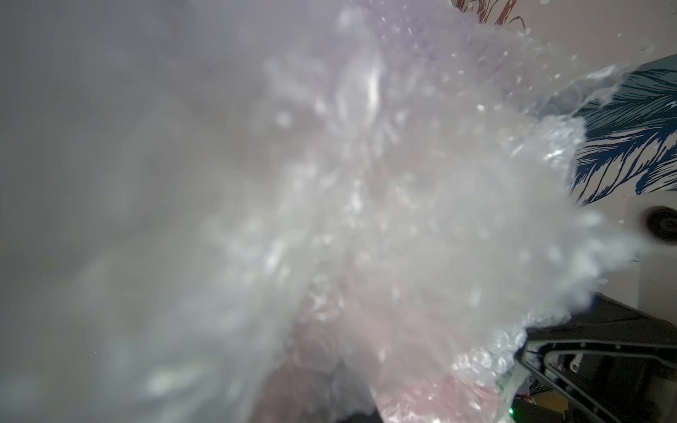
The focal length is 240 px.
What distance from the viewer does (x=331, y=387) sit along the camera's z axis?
6.7cm

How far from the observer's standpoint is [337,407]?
63mm

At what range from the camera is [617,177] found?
391mm

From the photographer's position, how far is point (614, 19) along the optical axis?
1.103ft

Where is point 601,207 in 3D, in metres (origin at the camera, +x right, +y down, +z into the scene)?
(0.465, 0.001, 0.417)

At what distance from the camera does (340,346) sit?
8.6 cm

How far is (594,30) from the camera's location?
35.1 cm

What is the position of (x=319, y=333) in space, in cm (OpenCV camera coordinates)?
(-0.7, 4.7, 9.5)

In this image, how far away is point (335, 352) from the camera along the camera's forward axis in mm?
85

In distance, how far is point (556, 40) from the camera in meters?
0.379

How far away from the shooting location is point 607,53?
1.147 ft
